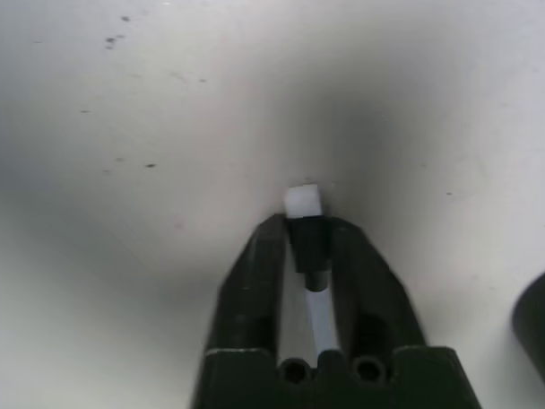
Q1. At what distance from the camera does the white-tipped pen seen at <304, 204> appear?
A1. 0.113 metres

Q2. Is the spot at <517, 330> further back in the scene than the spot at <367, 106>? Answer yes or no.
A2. yes

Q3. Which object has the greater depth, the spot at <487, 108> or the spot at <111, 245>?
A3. the spot at <111, 245>

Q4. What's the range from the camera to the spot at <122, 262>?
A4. 0.131 metres

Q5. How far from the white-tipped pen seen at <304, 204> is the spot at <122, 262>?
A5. 0.072 metres

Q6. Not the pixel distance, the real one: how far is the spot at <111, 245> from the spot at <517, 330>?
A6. 0.152 metres

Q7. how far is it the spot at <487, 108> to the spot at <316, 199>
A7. 0.054 metres

